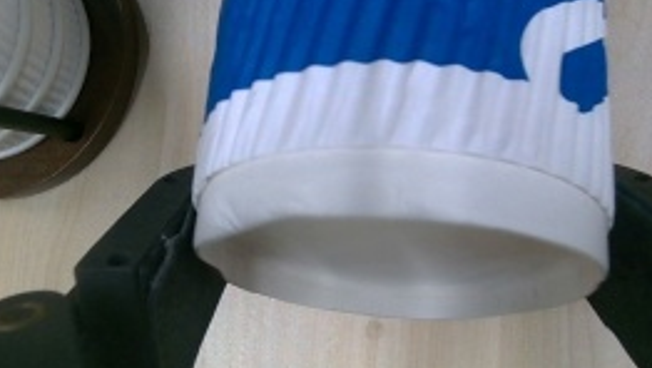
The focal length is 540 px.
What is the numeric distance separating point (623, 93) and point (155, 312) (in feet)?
0.56

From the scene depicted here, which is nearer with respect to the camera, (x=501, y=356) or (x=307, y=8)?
(x=307, y=8)

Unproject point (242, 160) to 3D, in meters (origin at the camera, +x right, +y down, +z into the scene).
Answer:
(-0.010, -0.003, 0.065)

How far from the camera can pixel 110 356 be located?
0.07 metres

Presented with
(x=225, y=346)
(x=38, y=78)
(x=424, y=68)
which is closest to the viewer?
(x=424, y=68)

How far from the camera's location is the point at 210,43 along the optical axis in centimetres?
19.6

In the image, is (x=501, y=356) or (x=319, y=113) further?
(x=501, y=356)

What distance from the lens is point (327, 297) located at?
0.10 m

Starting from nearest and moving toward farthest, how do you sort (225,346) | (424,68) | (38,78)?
1. (424,68)
2. (38,78)
3. (225,346)

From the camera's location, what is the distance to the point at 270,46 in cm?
6.4

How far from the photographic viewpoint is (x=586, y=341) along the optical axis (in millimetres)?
177

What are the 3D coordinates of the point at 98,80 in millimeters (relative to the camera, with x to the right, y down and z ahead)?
(-79, -36, 189)

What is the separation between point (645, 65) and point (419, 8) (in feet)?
0.51

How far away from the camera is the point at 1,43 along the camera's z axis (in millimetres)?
150

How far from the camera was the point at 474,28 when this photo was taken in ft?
0.19

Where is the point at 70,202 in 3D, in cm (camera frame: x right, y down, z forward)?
(-9.3, 0.7, 20.1)

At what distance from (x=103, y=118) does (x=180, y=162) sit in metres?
0.03

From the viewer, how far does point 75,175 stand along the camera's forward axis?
0.660 feet

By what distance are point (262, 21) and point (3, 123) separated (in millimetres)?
122

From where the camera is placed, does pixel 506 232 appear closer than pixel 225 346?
Yes

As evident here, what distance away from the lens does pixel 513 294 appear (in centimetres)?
8.9

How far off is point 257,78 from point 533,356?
155 mm
